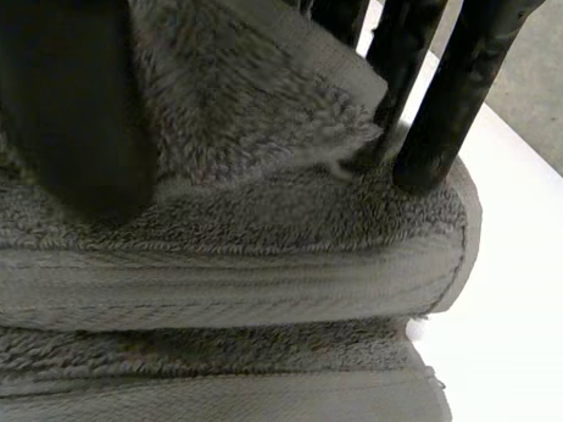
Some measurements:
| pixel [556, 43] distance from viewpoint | 53.4 centimeters |
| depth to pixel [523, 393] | 29.7 centimeters |
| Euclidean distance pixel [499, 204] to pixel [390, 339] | 23.9 centimeters |
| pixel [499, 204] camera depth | 42.1 centimeters |
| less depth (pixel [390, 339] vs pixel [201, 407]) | Pixel [201, 407] |
